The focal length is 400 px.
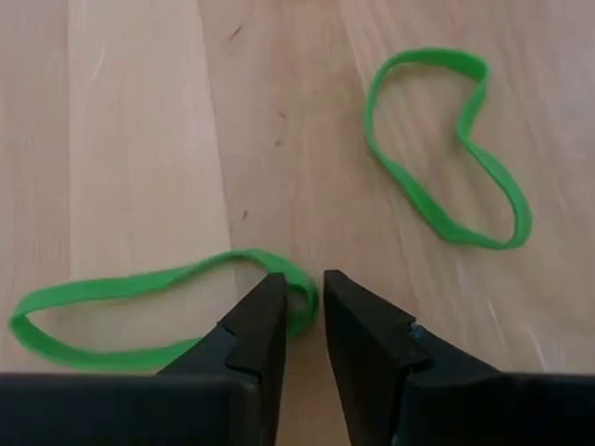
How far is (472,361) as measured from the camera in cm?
6.4

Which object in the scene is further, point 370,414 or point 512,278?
point 512,278

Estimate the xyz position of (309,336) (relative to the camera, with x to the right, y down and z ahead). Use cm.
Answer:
(0.3, 2.8, 10.0)

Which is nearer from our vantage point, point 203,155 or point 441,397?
point 441,397

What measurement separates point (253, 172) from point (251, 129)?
0.01 metres

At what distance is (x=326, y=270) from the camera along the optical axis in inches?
4.04

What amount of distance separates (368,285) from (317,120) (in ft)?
0.16

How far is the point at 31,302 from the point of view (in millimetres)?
99

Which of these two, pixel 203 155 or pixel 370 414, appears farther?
pixel 203 155

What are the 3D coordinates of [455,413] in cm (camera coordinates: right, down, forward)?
(1.8, 2.2, 4.8)

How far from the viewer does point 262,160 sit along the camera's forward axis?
110 millimetres

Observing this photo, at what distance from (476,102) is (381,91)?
2.6 cm

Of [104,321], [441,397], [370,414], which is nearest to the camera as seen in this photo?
[441,397]

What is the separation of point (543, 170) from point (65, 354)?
0.438ft

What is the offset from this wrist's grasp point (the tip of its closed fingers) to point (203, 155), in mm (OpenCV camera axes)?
(-29, -39, 1)

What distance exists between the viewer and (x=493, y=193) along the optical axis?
4.26 inches

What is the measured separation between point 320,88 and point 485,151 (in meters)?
0.05

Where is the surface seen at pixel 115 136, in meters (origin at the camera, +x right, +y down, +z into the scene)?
(-0.052, -0.025, 0.112)

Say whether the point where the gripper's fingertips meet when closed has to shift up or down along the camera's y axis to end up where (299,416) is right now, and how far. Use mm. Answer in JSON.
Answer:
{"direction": "down", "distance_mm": 26}

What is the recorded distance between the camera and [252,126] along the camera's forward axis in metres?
0.11

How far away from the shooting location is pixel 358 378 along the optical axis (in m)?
0.08

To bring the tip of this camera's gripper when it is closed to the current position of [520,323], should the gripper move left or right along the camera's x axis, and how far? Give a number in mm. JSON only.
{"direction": "right", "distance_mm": 51}

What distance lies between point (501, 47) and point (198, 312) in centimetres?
11.4

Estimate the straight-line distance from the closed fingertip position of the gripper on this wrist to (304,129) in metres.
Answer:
0.05

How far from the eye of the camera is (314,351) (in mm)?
99

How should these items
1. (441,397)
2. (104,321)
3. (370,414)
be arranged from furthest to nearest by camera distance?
(104,321), (370,414), (441,397)

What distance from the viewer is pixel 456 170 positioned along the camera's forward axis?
11.0 cm
